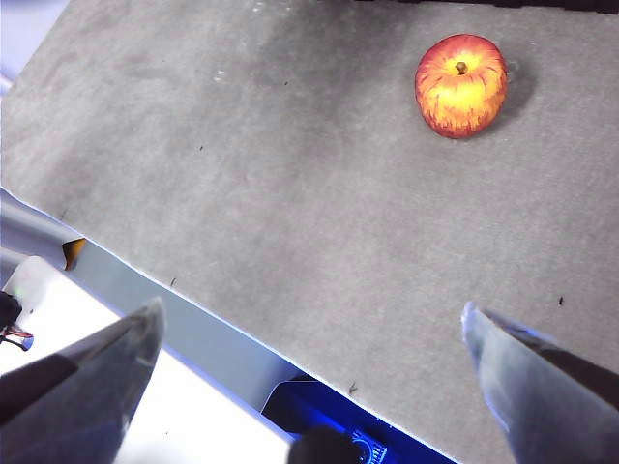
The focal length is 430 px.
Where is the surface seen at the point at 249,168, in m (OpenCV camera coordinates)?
(-0.073, -0.066, 0.465)

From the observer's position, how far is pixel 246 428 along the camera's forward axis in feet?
1.180

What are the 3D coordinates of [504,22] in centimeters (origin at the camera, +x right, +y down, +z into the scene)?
(17.2, -19.2, 40.4)

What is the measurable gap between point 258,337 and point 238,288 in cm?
5.4

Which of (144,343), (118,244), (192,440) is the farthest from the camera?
(118,244)

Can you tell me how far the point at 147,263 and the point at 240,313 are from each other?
0.453 ft

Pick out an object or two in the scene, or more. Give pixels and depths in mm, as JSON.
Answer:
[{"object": "apple", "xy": [461, 86], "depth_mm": 323}]

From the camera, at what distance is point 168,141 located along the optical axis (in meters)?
0.534

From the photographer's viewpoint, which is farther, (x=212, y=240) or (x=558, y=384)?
(x=212, y=240)

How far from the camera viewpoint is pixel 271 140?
46.6 cm

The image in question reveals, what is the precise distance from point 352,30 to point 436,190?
0.728ft

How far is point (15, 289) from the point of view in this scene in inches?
21.36

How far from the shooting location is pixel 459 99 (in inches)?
12.82

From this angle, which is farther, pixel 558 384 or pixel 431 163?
pixel 431 163

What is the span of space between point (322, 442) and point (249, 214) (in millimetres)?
322

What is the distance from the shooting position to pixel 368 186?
1.308 feet

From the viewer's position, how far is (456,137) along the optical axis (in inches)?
14.54

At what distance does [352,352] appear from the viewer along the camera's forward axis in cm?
34.9
